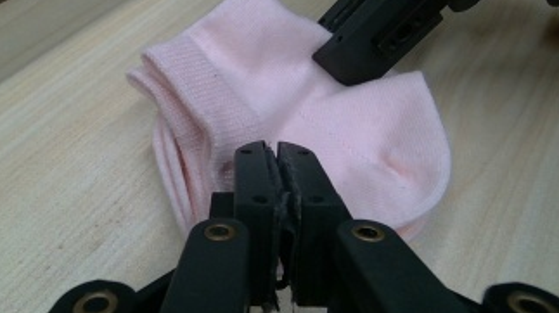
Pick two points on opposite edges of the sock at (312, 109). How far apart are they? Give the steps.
Physical size ≈ 8.2 cm
Edge pixels: (155, 106), (436, 113)
Size in the image = √((436 − 155)² + (113 − 106)²) = 281 px
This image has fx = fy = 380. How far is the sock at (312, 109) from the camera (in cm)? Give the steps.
Distance = focal length × physical size ÷ size in the image = 380 × 8.2 ÷ 281 = 11.1 cm
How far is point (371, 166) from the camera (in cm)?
10.9
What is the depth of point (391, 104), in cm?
11.7
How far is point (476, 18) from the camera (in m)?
0.185
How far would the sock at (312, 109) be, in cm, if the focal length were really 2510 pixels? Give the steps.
Distance = focal length × physical size ÷ size in the image = 2510 × 8.2 ÷ 281 = 73.2 cm
